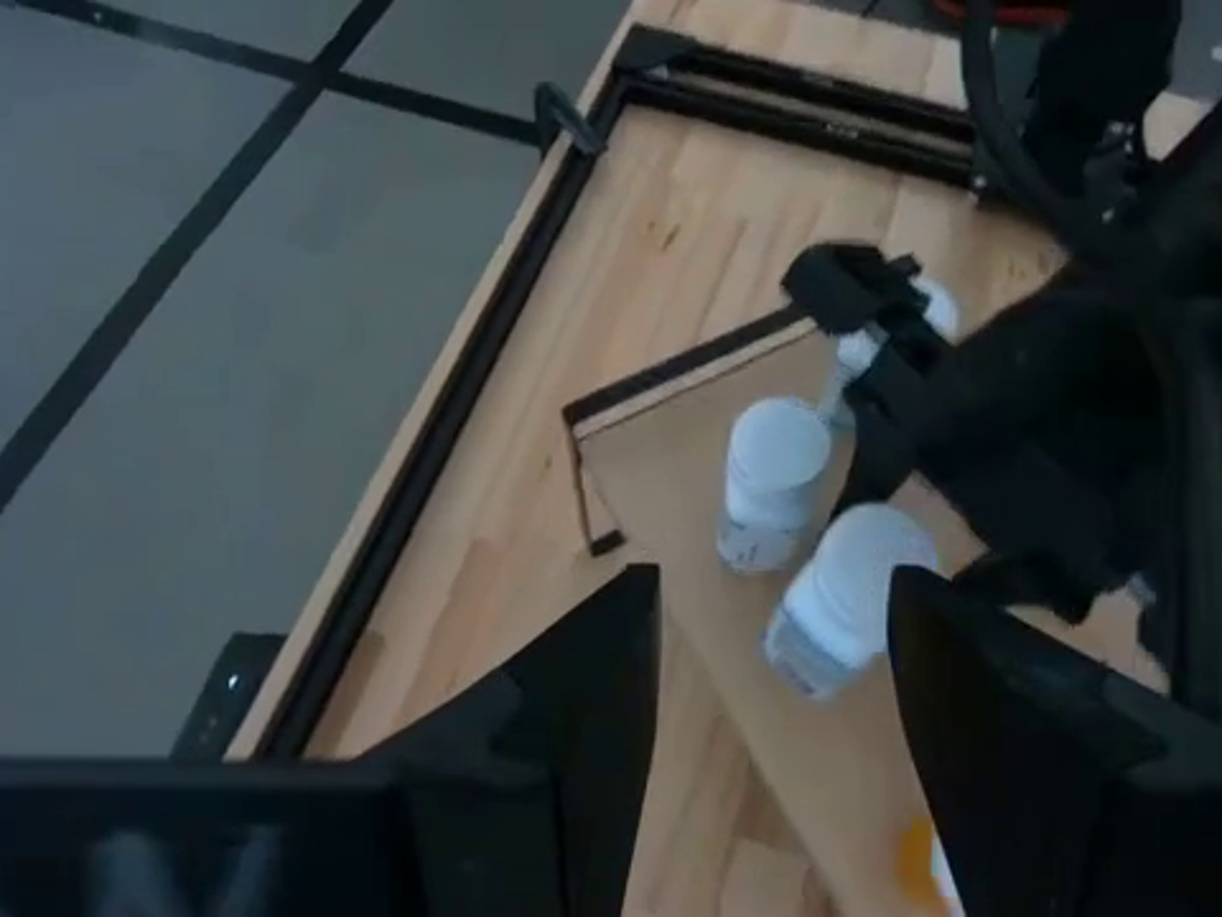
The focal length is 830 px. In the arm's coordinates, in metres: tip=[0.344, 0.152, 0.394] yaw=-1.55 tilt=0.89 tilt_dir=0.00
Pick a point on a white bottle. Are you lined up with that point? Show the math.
White bottle: pixel (777, 454)
Where the gripper would land if lowered vertically: (714, 874)
Offset right in the picture ≈ 0.018 m
Offset up in the picture ≈ 0.126 m
Picture right, in the arm's axes = (cos(yaw), sin(yaw)) = (cos(-1.55), sin(-1.55)) = (0.021, -1.000)
Picture up, in the arm's axes = (-sin(yaw), cos(yaw)) = (1.000, 0.021)
Move = offset right * picture right + offset up * picture up = 0.018 * (0.021, -1.000) + 0.126 * (1.000, 0.021) = (0.126, -0.015) m
New position = tip + move = (0.344, 0.152) + (0.126, -0.015) = (0.470, 0.137) m
Length of the move = sqrt(0.126^2 + (-0.015)^2) = 0.127 m
Lined up (within 0.02 m)? 0.127 >= 0.02, so no
